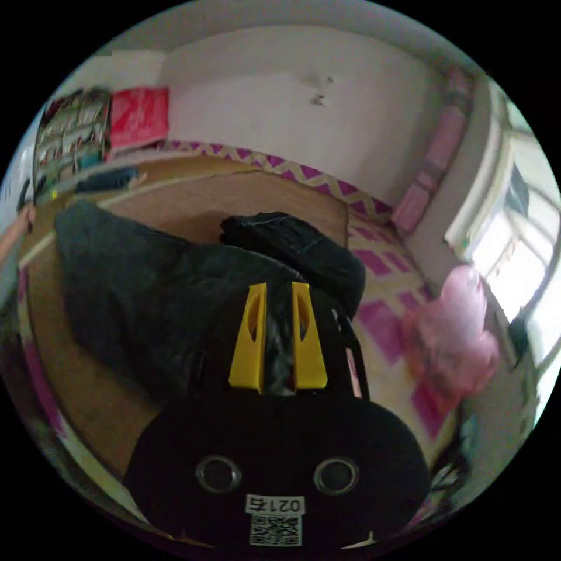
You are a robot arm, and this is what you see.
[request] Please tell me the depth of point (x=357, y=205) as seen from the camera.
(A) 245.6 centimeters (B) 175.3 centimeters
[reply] (B)
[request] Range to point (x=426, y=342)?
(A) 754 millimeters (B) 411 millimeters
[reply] (B)
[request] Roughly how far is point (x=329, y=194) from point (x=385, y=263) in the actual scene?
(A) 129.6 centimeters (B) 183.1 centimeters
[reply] (A)
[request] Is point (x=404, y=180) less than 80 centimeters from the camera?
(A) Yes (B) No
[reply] (B)
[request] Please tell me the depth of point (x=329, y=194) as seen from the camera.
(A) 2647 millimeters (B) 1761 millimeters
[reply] (B)
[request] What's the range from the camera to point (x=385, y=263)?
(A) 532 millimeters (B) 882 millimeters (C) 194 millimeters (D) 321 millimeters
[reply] (B)
